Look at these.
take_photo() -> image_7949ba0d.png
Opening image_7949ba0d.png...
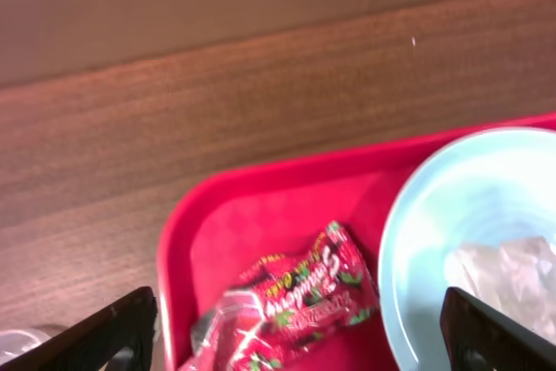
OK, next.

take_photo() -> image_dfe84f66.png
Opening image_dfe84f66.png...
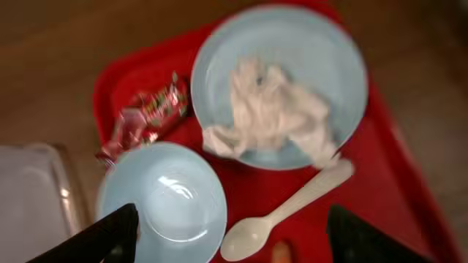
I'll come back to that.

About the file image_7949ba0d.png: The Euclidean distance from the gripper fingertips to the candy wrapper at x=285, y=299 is 89mm.
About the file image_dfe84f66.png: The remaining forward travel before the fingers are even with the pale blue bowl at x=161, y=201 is 120mm.
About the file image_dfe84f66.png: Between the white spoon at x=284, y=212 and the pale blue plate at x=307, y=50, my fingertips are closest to the white spoon.
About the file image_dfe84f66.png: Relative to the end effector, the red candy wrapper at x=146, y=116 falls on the left.
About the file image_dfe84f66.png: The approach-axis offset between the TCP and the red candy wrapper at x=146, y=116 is 173mm.
